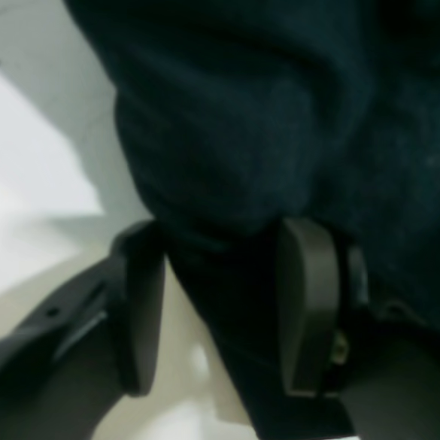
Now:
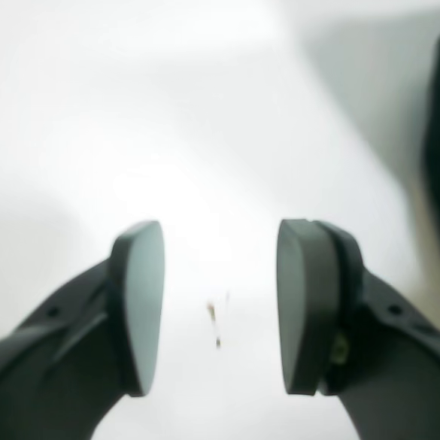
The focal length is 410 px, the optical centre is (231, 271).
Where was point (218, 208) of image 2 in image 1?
out of view
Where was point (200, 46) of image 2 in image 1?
out of view
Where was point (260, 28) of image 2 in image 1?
out of view
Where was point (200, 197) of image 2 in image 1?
out of view
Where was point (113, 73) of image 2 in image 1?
out of view
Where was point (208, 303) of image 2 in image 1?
out of view
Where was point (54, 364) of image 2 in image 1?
on the gripper
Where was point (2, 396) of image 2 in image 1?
on the gripper
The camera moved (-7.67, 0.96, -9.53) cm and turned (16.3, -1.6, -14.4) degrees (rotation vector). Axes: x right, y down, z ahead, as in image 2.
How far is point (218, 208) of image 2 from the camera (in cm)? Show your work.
In image 1: out of view, so can't triangulate
Depth by eye: about 21.8 cm
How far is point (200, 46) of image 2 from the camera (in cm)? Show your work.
In image 1: out of view, so can't triangulate
Depth by eye: about 22.7 cm
